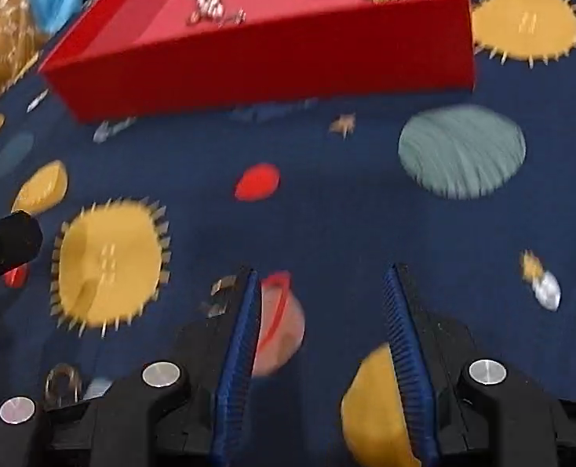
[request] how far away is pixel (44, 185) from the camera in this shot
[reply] roughly 0.266 meters
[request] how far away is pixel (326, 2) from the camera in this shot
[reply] roughly 0.275 meters
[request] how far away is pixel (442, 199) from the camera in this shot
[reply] roughly 0.172 meters
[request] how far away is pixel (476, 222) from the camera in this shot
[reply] roughly 0.162 meters
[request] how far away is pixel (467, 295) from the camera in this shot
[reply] roughly 0.150 meters
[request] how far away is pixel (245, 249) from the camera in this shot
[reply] roughly 0.192 meters
